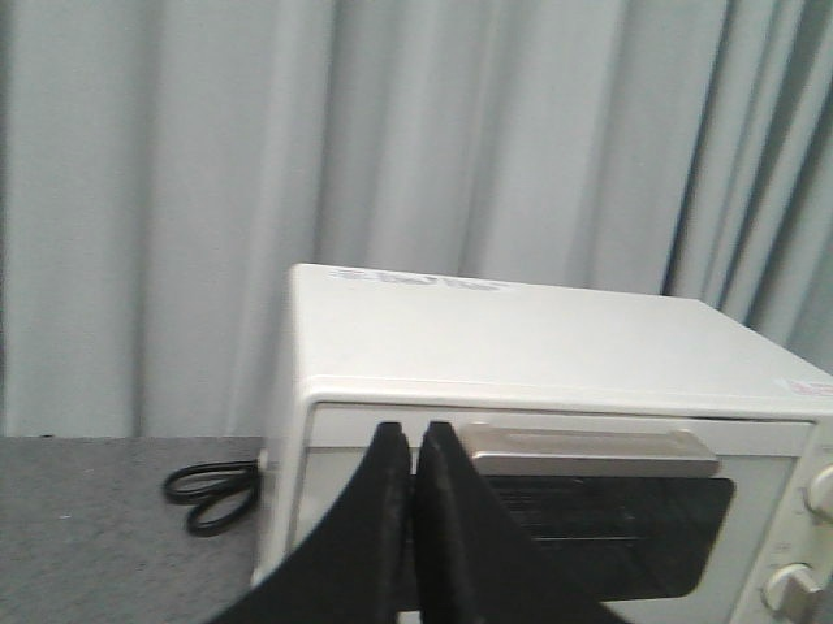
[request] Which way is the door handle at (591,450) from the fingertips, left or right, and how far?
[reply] Right by 9.0 centimeters.
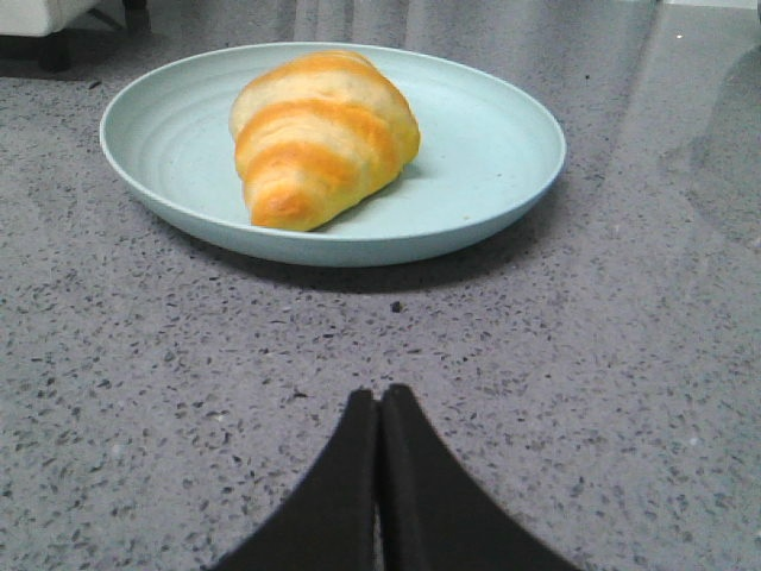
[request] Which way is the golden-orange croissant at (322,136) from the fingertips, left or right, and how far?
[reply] Left by 2.3 centimeters.
